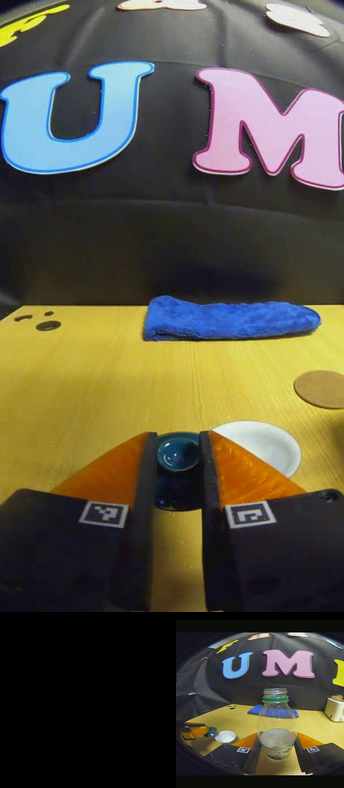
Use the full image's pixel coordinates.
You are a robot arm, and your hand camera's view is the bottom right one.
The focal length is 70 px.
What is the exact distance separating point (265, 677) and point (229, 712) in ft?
1.333

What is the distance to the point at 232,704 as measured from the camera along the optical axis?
74.7 cm

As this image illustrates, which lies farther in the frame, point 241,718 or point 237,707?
point 237,707

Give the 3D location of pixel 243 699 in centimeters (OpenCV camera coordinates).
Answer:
(-15.9, -4.8, 66.8)

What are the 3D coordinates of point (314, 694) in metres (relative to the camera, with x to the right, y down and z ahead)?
(0.409, -0.091, 0.419)

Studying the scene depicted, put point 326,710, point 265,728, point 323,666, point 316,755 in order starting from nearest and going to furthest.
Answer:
point 316,755 < point 265,728 < point 323,666 < point 326,710

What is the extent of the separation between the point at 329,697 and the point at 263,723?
61.7 cm

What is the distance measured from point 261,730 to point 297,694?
1.600 ft

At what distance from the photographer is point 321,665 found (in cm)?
27.1

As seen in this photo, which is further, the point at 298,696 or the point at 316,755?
the point at 298,696

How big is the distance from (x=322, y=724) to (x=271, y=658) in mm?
612

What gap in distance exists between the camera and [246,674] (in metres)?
0.537

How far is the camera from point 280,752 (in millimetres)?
87

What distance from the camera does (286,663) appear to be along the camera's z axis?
0.392 meters

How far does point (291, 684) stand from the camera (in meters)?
0.460

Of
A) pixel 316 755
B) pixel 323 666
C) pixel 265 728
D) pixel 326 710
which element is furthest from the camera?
pixel 326 710

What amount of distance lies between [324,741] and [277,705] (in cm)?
28.2

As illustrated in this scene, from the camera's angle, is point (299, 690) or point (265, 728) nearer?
point (265, 728)

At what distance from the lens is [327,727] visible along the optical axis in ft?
0.730

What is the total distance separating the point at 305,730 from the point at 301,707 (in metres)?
0.312

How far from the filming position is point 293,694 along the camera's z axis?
49.2cm

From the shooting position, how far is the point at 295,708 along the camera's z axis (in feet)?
1.767

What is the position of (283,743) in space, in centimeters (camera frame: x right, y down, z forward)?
(3.1, 6.6, 8.5)
